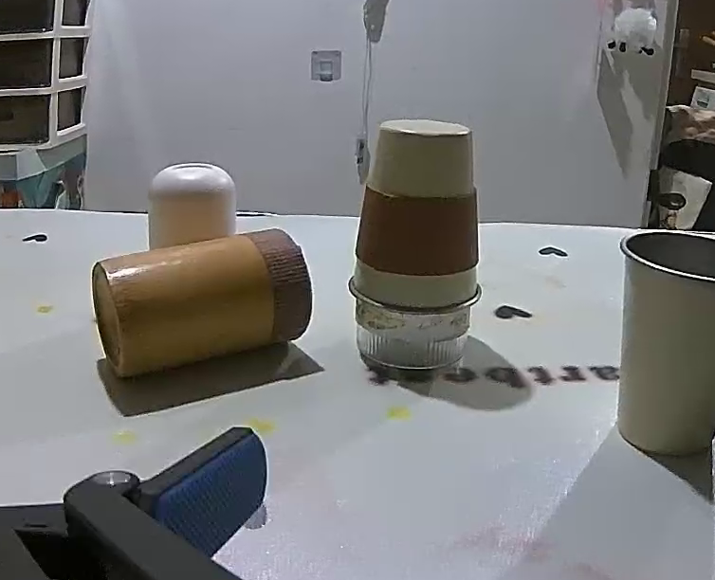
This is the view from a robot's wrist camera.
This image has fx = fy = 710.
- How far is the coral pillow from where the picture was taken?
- I don't see any coral pillow in this image.
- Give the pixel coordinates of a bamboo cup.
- x=203, y=304
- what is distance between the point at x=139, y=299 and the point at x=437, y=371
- 18.1 cm
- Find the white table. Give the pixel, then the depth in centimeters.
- x=454, y=527, 28.7 cm
